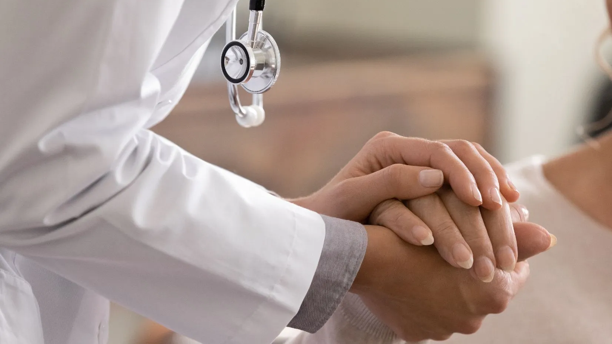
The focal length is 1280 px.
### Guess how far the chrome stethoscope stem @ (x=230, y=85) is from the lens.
1063 mm

